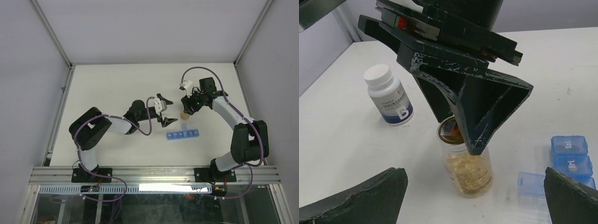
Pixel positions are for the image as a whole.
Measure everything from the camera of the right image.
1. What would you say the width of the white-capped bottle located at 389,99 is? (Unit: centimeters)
4.8 centimeters.
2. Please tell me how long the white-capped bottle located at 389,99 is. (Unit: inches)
3.7 inches.
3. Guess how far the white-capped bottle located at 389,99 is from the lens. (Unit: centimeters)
35.6 centimeters.
